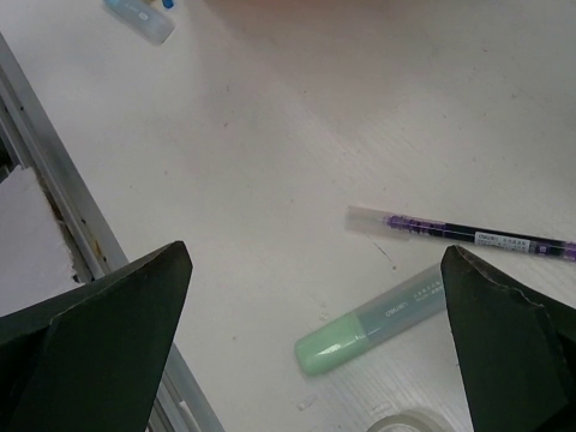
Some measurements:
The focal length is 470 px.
Which side of the gripper, from the camera's view, would an incorrect description put the blue pen near (168, 4) on, left or right? Answer: Right
If the blue pen near (168, 4) were turned to face toward the purple pen near (360, 220), which way would it face in the image, left or right? Answer: Right
